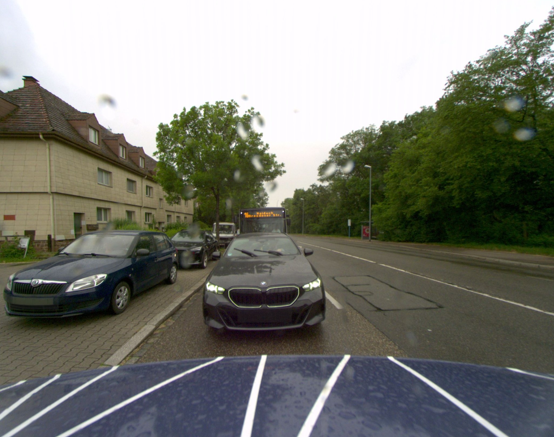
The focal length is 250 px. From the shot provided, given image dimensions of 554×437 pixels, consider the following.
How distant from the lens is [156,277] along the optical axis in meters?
5.44

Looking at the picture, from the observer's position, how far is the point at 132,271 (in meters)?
4.49

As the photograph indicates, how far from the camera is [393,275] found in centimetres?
836

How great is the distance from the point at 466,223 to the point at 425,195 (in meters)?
3.91

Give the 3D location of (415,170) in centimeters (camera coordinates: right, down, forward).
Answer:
(1425, -487, 2668)

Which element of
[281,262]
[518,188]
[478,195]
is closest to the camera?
[281,262]

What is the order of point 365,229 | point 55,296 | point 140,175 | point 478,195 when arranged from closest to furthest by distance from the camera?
point 55,296, point 478,195, point 140,175, point 365,229

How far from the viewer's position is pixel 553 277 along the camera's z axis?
8872 millimetres

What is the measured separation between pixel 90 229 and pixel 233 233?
374 inches

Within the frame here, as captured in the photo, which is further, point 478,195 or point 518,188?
point 478,195

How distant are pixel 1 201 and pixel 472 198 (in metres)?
29.8

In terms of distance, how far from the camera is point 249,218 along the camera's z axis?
12841 millimetres

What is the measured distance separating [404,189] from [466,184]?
10.9 metres

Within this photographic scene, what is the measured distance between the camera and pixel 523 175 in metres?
17.2

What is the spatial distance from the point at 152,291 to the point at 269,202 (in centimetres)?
3569

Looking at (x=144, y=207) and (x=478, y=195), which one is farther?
(x=144, y=207)

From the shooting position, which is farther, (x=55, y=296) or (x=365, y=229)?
(x=365, y=229)

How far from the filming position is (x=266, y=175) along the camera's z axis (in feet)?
49.8

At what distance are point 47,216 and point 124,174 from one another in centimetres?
763

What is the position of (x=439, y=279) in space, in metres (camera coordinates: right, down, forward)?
(5.09, 1.94, 7.96)

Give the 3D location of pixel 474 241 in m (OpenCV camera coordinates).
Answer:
(16.43, 2.00, 21.40)

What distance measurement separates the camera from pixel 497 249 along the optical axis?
17097 millimetres

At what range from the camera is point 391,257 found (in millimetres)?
14149
